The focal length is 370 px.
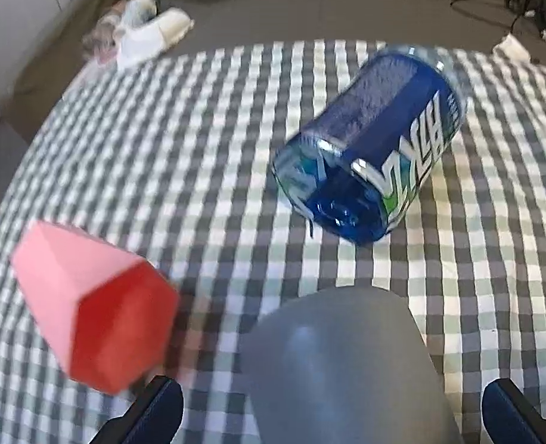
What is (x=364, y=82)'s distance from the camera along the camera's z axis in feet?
0.56

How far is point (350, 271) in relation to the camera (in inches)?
7.33

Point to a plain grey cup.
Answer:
(362, 434)

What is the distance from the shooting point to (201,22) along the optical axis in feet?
2.67

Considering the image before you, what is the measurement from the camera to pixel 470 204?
0.20 meters

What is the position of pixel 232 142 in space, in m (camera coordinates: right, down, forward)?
(-0.029, -0.056, 0.253)

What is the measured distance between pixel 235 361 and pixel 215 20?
86.4 cm

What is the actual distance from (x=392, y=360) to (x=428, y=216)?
0.12 m

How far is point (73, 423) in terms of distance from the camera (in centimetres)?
16.2

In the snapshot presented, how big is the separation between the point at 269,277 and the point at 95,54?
37.06 inches

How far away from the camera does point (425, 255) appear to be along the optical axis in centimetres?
18.3

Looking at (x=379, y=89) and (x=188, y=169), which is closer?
(x=379, y=89)

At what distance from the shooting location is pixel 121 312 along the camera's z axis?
14.6 cm

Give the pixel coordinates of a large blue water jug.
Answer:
(375, 147)

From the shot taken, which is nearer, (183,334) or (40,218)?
(183,334)

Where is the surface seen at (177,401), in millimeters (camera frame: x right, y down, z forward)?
(-31, 53, 100)

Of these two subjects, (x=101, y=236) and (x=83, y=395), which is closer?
(x=83, y=395)

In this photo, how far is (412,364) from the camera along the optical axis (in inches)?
3.99

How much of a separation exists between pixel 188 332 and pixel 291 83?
0.663 ft
